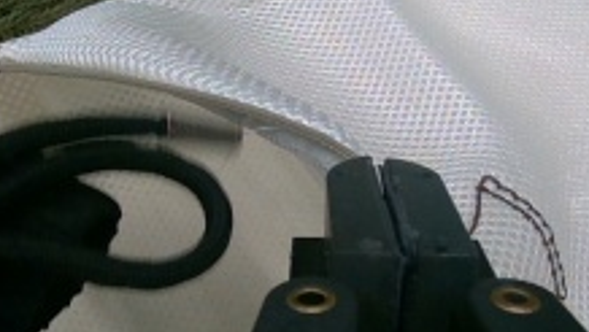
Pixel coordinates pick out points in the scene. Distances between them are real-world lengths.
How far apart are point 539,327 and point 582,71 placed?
256mm

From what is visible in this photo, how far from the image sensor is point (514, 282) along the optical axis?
7.4cm

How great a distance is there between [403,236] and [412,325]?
1.3 centimetres

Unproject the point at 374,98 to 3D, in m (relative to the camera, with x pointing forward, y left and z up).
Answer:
(0.264, -0.036, 0.031)

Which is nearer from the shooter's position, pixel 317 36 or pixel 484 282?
pixel 484 282

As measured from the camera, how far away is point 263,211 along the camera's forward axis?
0.803 feet

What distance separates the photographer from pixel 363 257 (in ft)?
0.259

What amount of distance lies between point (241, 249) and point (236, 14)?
11.7 cm

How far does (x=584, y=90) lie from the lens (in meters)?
0.278

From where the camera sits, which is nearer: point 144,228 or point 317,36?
point 144,228

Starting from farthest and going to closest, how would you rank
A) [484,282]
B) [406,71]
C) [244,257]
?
[406,71] > [244,257] > [484,282]

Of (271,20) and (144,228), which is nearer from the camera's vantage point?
(144,228)

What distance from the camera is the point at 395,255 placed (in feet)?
0.259

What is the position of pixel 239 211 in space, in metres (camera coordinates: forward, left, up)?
(0.246, 0.023, -0.019)

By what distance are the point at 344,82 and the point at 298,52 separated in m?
0.027

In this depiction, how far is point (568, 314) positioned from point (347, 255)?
28 millimetres

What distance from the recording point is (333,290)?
7.3cm

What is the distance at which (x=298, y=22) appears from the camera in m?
0.289

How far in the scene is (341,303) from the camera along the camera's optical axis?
71mm

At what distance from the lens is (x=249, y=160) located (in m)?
0.257

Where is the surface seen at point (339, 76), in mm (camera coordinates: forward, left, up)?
(272, -21, 41)

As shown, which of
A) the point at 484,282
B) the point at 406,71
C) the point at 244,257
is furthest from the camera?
the point at 406,71
